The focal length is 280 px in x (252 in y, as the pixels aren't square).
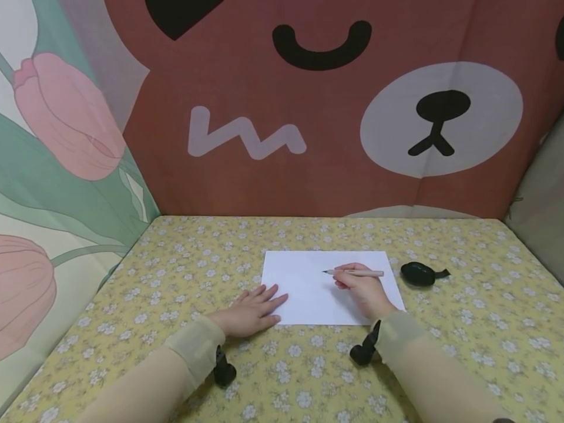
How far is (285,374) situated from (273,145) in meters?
0.525

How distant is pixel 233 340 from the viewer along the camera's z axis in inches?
20.16

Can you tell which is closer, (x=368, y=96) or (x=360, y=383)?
(x=360, y=383)

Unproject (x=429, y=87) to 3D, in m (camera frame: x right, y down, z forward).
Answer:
(0.305, -0.283, 0.561)

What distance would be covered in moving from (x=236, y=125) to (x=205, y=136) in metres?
0.082

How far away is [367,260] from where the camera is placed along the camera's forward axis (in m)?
0.660

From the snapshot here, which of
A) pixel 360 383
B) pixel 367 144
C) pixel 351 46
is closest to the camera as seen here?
pixel 360 383

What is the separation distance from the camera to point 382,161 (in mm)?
677

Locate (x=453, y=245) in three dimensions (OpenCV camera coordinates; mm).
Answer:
(434, 96, 686)

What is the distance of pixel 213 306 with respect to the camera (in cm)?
58.1

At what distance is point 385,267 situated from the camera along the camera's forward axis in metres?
0.634

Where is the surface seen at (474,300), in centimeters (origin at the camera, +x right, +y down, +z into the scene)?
(39.4, 20.3, 55.4)

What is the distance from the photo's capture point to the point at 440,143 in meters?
0.630

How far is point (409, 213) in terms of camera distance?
0.778m

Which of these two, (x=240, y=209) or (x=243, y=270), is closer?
(x=243, y=270)

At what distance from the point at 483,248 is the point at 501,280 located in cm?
10.9

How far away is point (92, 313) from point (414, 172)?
0.808 metres

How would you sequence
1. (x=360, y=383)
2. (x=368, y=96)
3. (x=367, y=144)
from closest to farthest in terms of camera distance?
(x=360, y=383) < (x=368, y=96) < (x=367, y=144)

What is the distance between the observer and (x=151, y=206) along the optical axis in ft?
2.777

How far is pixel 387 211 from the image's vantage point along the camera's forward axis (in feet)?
2.551

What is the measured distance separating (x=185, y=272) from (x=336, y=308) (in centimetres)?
35.9

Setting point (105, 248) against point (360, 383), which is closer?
point (360, 383)

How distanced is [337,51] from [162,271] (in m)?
0.654
